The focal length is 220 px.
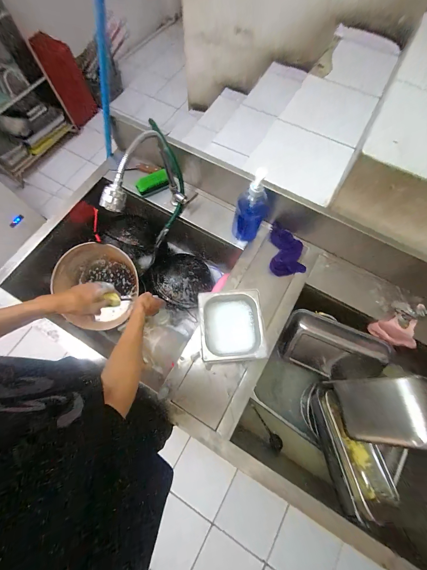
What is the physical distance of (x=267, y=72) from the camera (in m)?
1.124

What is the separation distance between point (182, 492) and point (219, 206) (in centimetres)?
138.6

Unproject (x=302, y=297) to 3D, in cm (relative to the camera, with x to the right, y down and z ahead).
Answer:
(28.3, 4.0, 70.7)

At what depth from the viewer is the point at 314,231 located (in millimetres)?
728

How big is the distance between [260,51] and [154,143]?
1.095 m

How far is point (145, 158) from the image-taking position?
892mm

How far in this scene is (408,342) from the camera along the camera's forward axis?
667mm

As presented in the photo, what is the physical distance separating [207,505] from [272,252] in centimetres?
124.8

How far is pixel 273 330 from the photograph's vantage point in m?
0.677

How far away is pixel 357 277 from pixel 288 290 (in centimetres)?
22.2

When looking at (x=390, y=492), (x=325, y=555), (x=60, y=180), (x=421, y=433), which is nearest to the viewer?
(x=421, y=433)

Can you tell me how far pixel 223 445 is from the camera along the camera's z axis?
0.559 metres

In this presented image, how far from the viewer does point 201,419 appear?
580 millimetres

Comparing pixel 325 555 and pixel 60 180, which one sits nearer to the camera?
pixel 325 555

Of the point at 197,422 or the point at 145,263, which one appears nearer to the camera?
the point at 197,422

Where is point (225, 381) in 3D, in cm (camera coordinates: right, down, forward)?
(3.2, 26.6, 61.5)

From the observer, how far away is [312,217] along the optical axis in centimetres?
71.3

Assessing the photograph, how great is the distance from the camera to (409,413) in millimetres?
518

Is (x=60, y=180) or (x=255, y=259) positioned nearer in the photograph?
(x=255, y=259)

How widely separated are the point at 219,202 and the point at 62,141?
1.841 m

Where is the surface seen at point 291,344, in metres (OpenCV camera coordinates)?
(0.250, 0.192, 0.711)

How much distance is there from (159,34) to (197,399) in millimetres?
2833

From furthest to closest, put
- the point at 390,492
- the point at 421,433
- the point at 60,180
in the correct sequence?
the point at 60,180 > the point at 390,492 > the point at 421,433
